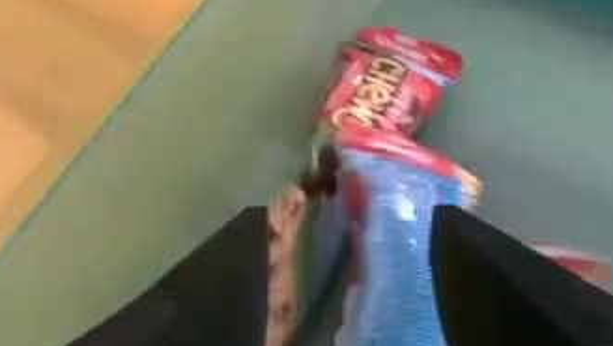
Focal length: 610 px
the blue-wrapped bar @ 385,275 further from lens than the spot at 103,27
Answer yes or no. -> no
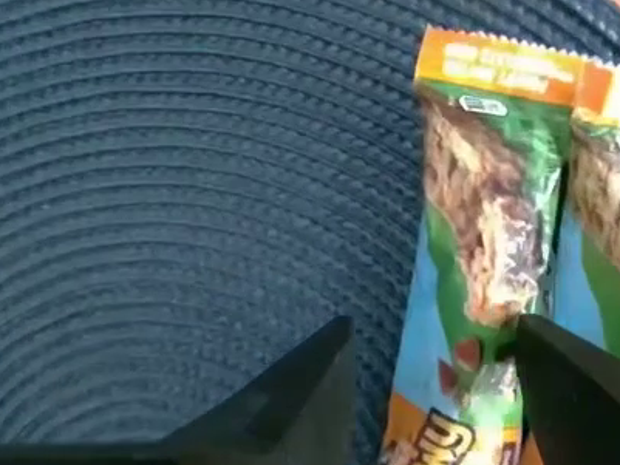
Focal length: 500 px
the spot at 138,271 further from lens than the spot at 395,403
Answer yes or no. -> yes
